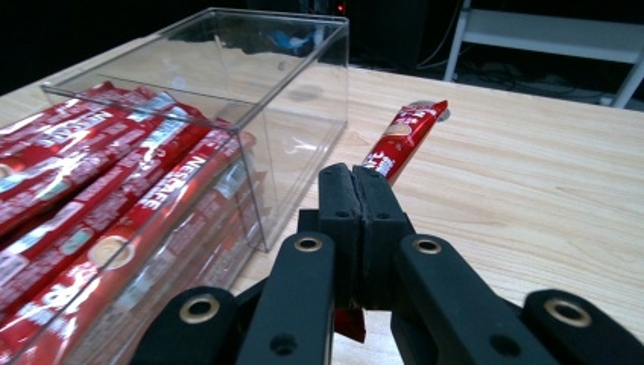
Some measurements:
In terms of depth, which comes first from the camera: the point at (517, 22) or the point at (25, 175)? The point at (25, 175) is closest.
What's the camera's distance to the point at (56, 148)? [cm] About 16.9 centimeters from the camera.
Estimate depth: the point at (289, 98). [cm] About 22.2 centimeters from the camera.
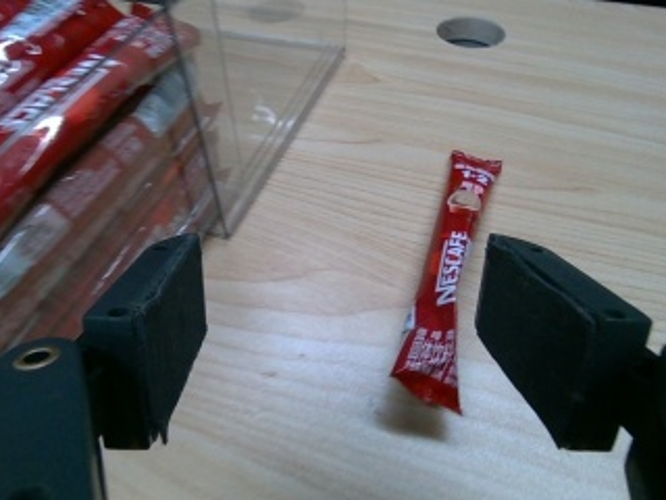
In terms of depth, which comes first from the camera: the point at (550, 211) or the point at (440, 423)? The point at (440, 423) is closest.
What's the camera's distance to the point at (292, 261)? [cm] About 20.6 centimeters from the camera.
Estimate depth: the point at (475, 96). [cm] About 29.0 centimeters from the camera.
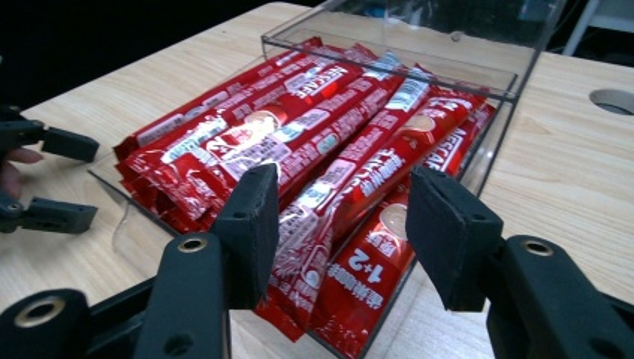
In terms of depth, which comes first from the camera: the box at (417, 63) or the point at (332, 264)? The point at (332, 264) is closest.
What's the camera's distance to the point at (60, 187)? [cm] About 28.9 centimeters from the camera.
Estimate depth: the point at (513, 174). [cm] About 26.2 centimeters from the camera.
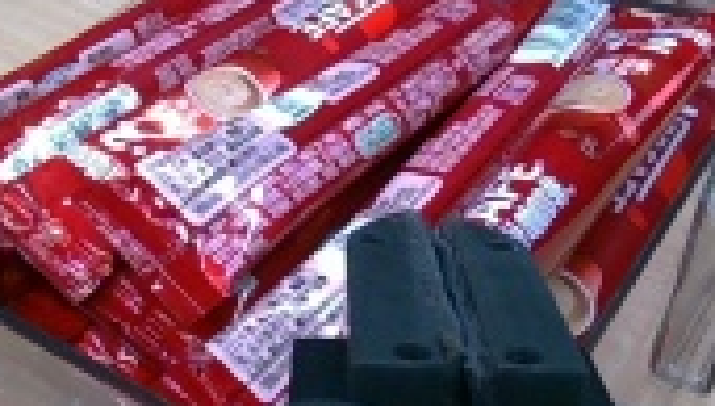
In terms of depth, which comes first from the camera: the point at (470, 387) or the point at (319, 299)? The point at (470, 387) is closest.
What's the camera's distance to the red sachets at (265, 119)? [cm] About 16.2 centimeters from the camera.
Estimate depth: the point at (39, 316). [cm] About 17.0 centimeters from the camera.
